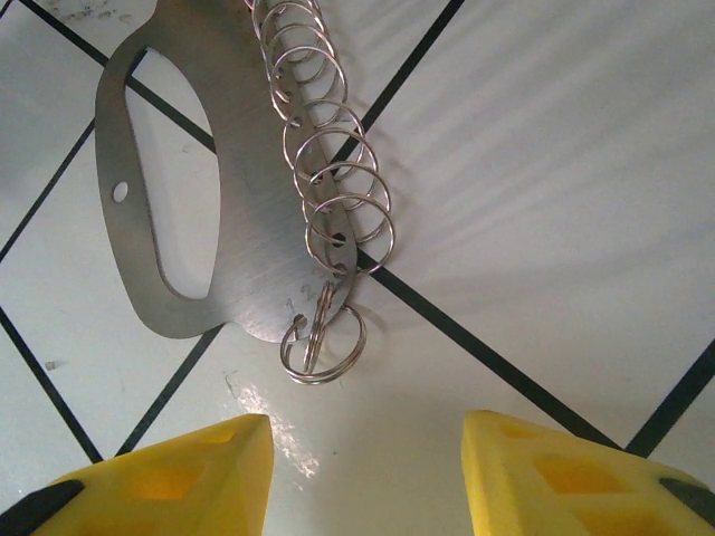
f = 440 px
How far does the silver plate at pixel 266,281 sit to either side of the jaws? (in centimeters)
left by 2.8 cm

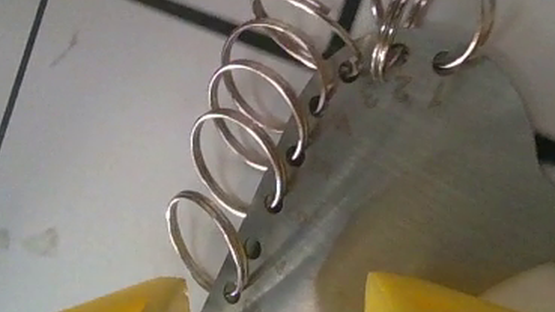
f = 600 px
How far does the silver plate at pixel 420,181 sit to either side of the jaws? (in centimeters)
right by 2.4 cm

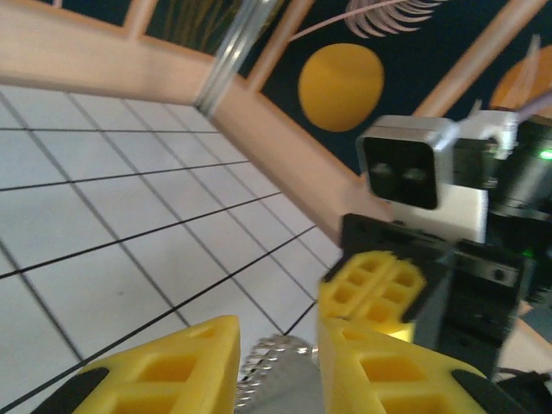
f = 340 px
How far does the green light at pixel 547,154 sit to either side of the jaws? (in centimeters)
right by 16.0 cm

